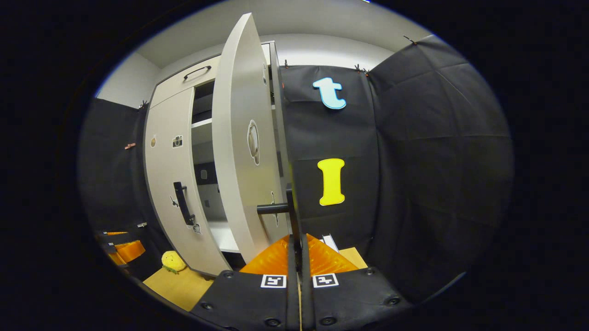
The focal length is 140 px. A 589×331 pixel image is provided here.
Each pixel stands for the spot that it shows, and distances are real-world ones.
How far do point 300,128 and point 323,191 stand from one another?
0.394m

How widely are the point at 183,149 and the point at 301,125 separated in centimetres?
55.9

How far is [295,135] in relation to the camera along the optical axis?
0.668m

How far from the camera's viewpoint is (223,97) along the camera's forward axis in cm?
8.7

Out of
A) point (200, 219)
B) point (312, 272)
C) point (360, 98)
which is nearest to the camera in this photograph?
point (312, 272)

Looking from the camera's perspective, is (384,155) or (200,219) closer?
(200,219)

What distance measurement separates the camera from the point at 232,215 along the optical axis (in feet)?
0.342

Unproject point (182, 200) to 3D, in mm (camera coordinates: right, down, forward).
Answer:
(-249, 61, 224)

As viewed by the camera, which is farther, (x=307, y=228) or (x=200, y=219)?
(x=307, y=228)

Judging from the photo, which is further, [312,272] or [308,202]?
[308,202]

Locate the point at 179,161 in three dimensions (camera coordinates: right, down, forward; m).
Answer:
(-0.272, -0.041, 0.234)

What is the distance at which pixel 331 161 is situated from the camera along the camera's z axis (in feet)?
2.287

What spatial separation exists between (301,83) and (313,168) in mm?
558

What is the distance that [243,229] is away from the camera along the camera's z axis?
0.106m

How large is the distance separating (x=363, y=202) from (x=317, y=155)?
1.381 ft

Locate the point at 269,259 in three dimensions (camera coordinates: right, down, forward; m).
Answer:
(-0.020, 0.075, 0.091)

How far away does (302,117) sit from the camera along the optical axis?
0.647 m

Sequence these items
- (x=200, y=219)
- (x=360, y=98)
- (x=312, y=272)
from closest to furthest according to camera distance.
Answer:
(x=312, y=272)
(x=200, y=219)
(x=360, y=98)

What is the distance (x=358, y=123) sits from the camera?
0.645 meters

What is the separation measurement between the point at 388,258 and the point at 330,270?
976 mm

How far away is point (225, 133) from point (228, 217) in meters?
0.079

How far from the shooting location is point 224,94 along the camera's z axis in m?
0.086

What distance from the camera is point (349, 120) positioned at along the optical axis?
644 mm
